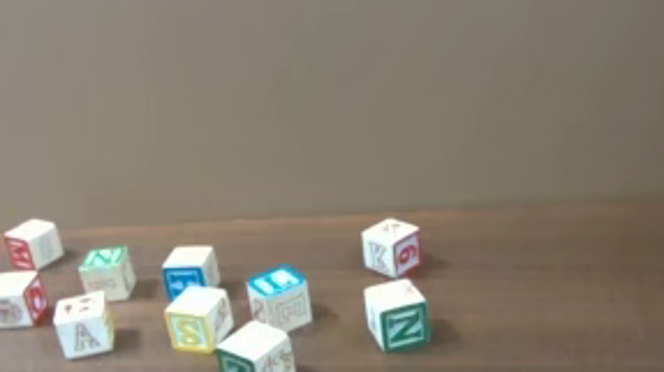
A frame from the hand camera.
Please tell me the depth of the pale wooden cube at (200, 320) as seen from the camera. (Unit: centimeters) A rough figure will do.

46 centimeters or so.

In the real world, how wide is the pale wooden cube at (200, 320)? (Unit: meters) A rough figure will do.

About 0.04 meters, judging by the image.

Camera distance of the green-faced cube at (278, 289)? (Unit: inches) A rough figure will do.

Close to 19 inches.

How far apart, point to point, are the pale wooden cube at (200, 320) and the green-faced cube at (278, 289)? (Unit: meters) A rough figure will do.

Looks like 0.05 meters.

